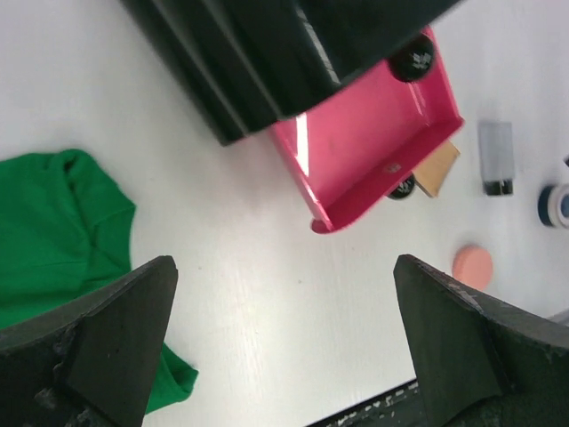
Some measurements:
Question: Between the spot at (431, 211) and the drawer seen at (369, 142), which is nearer the lens?
Answer: The drawer seen at (369, 142), it seems.

Question: What's the distance to the spot at (229, 46) from the camera position (millimeters)?
Answer: Roughly 207 mm.

Question: Is the spot at (141, 373) further away from the camera than the spot at (368, 27)?
Answer: No.

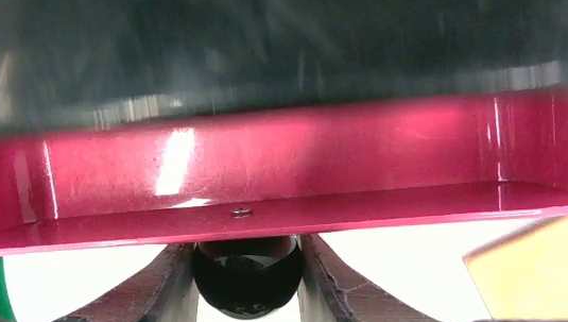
Question: Between the pink drawer seen at (262, 184) and the spot at (532, 272), which is nearer the lens?
Answer: The pink drawer seen at (262, 184), it seems.

Question: What's the distance to the spot at (240, 306) from the camera position (millimeters)?
Answer: Roughly 121 mm.

Question: Is the spot at (509, 314) further away from the camera than the spot at (105, 53)?
Answer: Yes.

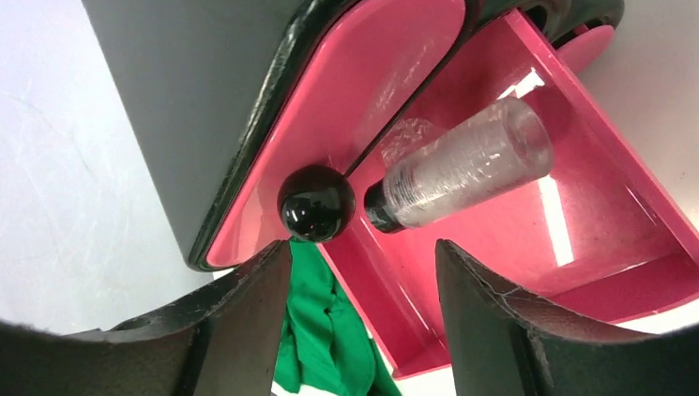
Question: Between the spot at (657, 323) and the spot at (213, 137), which is nearer the lens?
Answer: The spot at (213, 137), it seems.

Question: What's the distance to the spot at (591, 227) from the camera position (millimeters)?
Answer: Roughly 167 mm.

Question: Is the spot at (266, 375) further away from the camera than the spot at (588, 179)?
Answer: No.

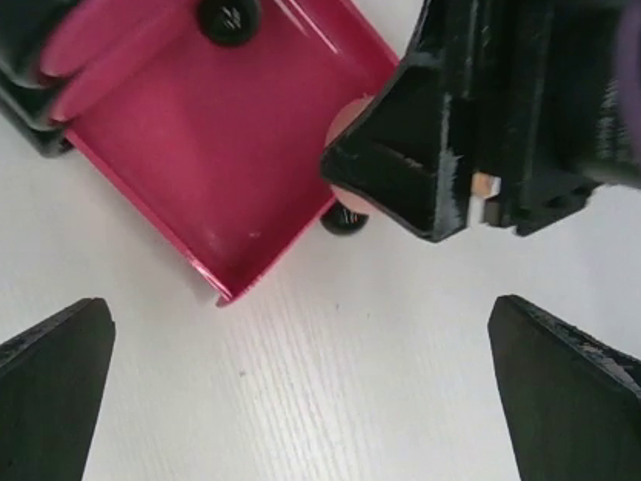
Question: Between the spot at (151, 218) and the spot at (283, 123), which is nearer the lens?
Answer: The spot at (151, 218), it seems.

Question: What's the distance to the drawer seen at (215, 151) from the camera position (millimeters)?
Answer: Roughly 379 mm.

Question: Is the spot at (611, 222) further away from the camera than the spot at (389, 65)?
Answer: Yes.

